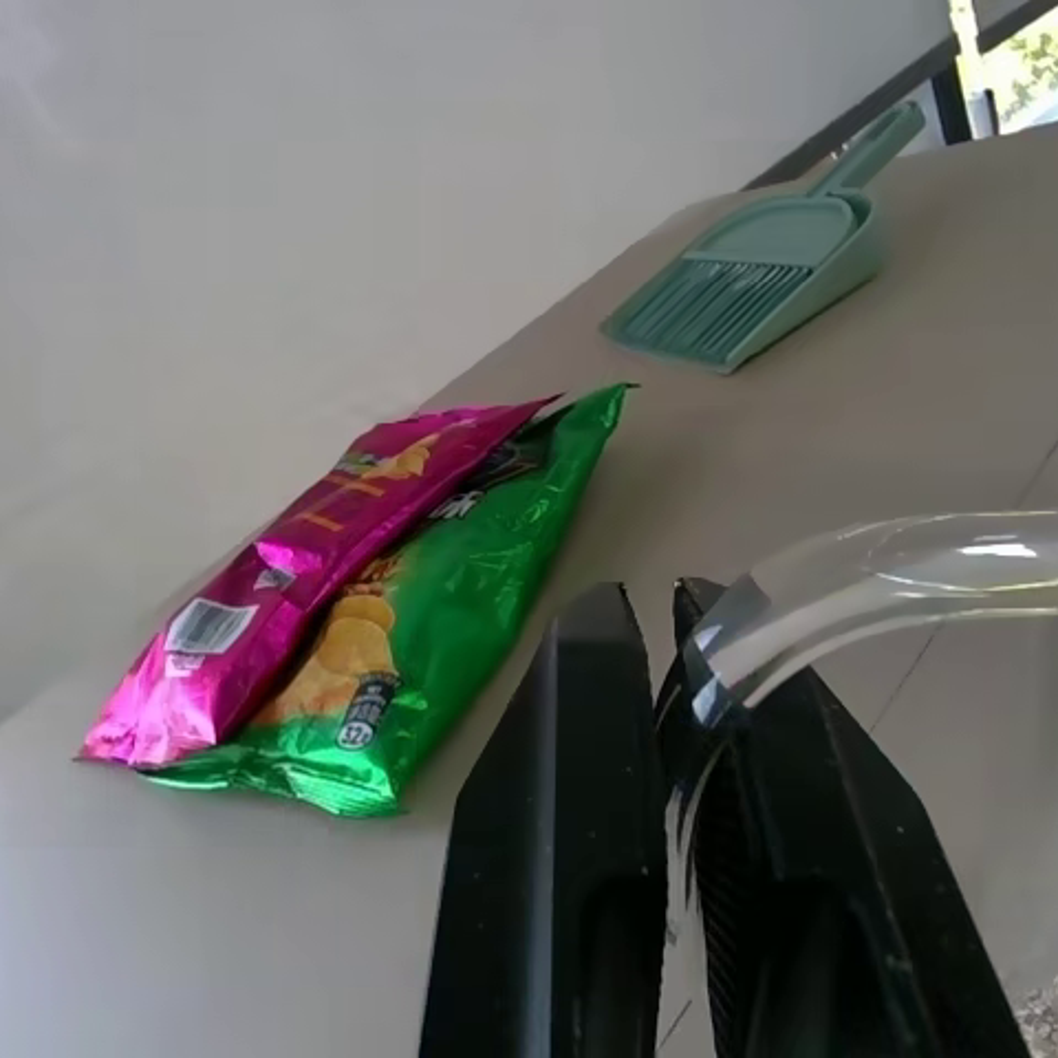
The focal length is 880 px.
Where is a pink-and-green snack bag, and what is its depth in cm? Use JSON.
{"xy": [199, 677], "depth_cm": 29.3}
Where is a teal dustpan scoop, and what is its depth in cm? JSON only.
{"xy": [787, 254], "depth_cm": 42.7}
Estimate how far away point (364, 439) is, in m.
0.461
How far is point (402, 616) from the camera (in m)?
0.279
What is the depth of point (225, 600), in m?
0.323
